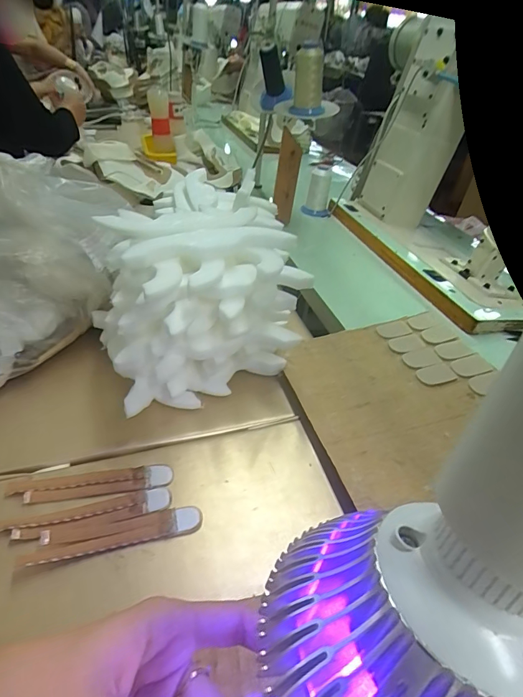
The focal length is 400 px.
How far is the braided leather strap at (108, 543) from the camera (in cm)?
36.3
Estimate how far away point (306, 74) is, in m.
0.690
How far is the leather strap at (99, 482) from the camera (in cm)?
40.3
